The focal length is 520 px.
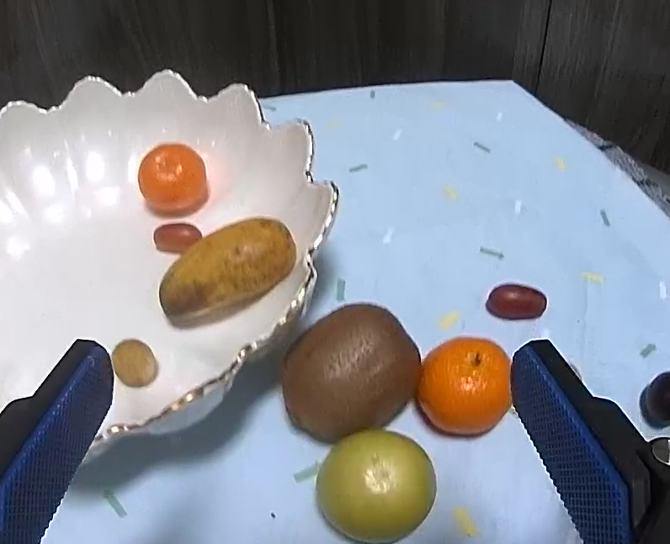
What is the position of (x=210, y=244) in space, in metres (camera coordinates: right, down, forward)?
(-0.063, -0.013, 0.257)

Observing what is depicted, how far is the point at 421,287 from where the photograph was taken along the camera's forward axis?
0.981ft

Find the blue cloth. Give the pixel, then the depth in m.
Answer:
(401,176), 0.368 m

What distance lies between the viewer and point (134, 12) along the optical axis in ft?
1.632

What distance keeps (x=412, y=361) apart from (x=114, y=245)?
0.673ft

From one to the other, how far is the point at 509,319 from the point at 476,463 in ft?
0.293

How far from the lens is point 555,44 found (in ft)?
1.443

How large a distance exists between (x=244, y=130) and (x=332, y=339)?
0.167 meters

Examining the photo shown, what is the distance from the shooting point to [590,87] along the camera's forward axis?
444 millimetres

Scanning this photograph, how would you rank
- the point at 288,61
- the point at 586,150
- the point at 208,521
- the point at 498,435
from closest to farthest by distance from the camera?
1. the point at 208,521
2. the point at 498,435
3. the point at 586,150
4. the point at 288,61

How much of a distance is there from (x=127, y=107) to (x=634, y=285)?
36.6cm

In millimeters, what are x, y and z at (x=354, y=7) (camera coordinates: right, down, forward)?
(27, -319, 570)

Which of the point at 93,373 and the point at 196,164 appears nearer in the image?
the point at 93,373

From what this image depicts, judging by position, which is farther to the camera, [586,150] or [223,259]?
[586,150]

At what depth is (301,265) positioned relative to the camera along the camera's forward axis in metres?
0.244

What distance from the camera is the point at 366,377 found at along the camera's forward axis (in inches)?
8.37

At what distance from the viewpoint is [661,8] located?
0.346 meters

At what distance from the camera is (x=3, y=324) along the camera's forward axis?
26.5 centimetres
